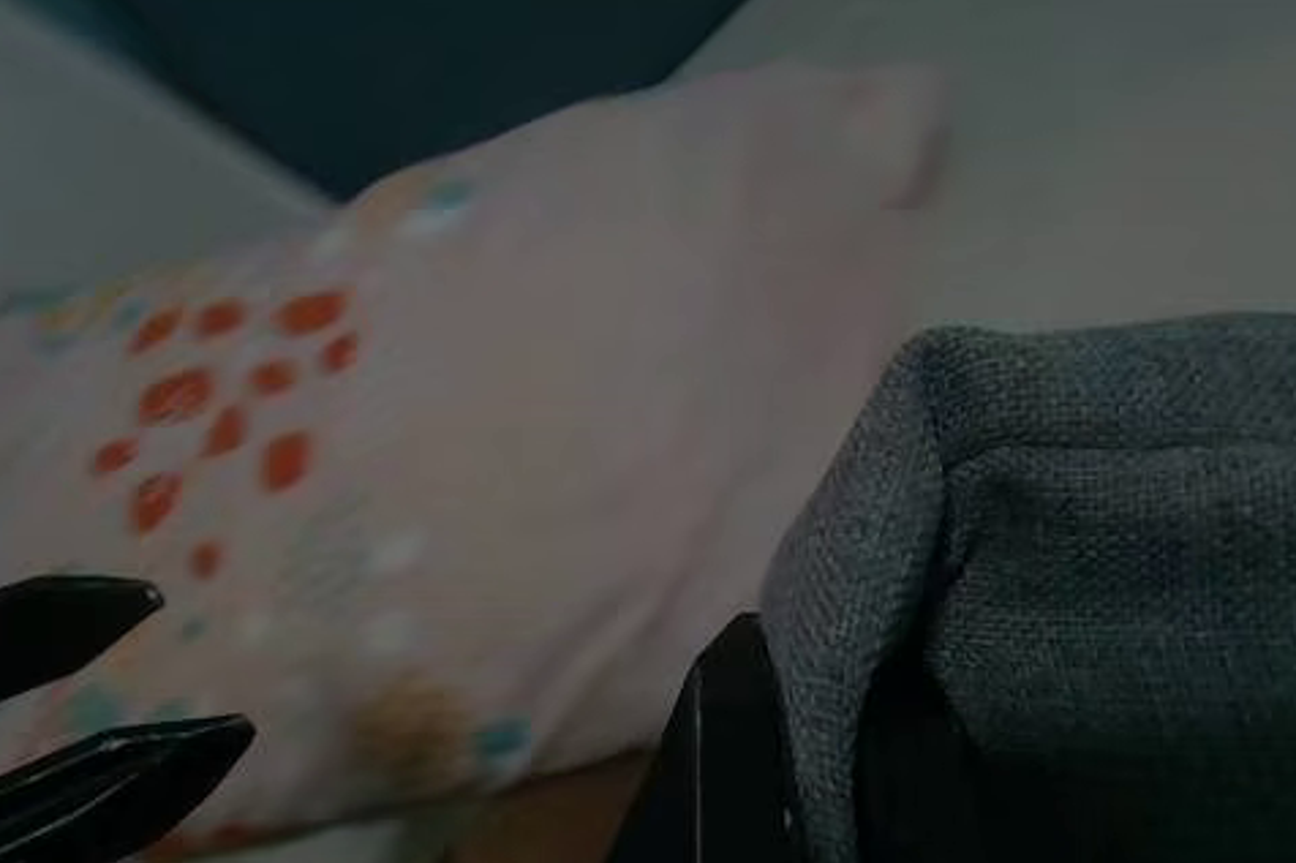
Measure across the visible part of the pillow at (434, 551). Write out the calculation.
Physical size: about 27.9 cm
Edges: (337, 216), (501, 781)
Size in the image = sqrt((501 - 337)^2 + (781 - 216)^2) = 588 px
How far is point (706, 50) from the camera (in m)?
0.892
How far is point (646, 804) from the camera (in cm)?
7.8
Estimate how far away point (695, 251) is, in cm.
52.9
